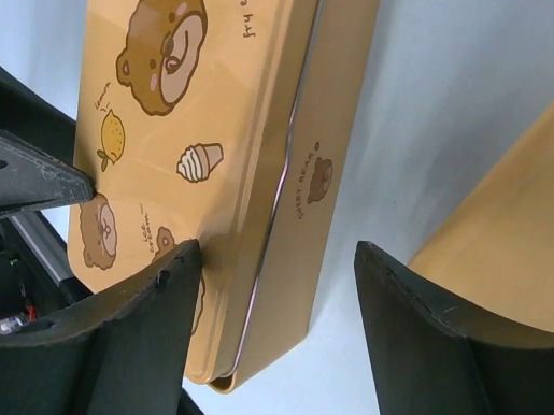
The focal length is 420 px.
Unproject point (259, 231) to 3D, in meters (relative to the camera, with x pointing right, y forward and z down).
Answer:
(-0.006, 0.144, 0.008)

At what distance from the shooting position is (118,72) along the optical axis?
0.171m

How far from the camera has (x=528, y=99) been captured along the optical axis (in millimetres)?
131

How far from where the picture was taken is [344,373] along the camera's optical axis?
0.196 meters

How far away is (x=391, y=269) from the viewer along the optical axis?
11.2 centimetres

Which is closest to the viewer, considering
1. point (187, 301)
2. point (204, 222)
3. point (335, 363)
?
point (187, 301)

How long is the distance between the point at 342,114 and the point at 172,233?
7.9 cm

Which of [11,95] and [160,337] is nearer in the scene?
[160,337]

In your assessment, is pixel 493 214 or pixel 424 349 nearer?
pixel 424 349

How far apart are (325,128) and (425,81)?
0.040 metres

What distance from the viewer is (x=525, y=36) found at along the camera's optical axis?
0.422 ft

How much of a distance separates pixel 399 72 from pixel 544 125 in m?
0.054

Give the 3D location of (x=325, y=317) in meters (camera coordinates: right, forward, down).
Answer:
(0.023, 0.197, 0.051)

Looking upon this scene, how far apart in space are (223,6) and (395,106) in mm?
72

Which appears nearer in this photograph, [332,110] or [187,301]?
[187,301]

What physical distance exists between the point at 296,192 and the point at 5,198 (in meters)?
0.129

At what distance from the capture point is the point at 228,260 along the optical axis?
14.3 cm

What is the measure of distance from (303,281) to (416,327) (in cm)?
10.2

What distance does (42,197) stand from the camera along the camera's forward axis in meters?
0.186

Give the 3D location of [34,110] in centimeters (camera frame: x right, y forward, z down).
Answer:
(-12.0, 20.7, -4.8)

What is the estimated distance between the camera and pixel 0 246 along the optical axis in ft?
1.440

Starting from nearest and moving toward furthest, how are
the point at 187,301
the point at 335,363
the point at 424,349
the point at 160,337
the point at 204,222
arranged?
1. the point at 424,349
2. the point at 160,337
3. the point at 187,301
4. the point at 204,222
5. the point at 335,363

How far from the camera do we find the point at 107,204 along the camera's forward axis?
0.188 m
